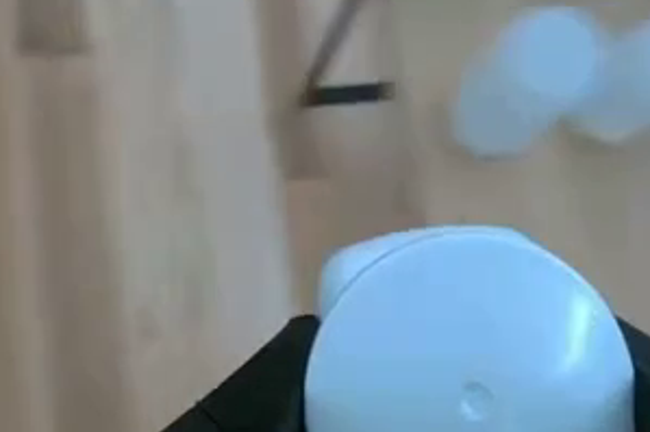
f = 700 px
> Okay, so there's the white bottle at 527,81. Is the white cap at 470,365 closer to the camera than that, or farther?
Closer.
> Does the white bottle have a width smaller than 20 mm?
No.
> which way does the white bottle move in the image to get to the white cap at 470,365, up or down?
Down.
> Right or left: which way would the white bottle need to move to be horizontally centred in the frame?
Left.
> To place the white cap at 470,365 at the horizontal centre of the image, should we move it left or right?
Left.
